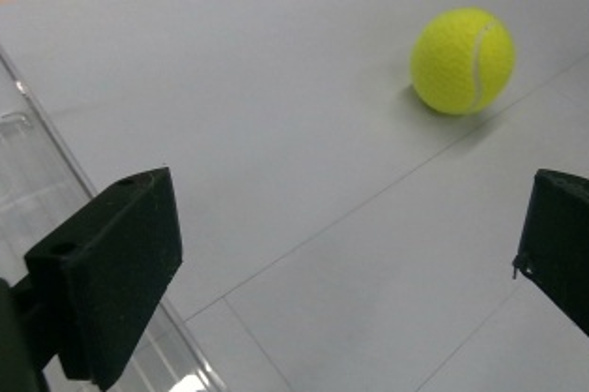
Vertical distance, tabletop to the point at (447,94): 0.027 metres.
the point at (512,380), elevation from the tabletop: 0.000 metres.
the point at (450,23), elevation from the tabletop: 0.059 metres.
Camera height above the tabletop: 0.184 metres.
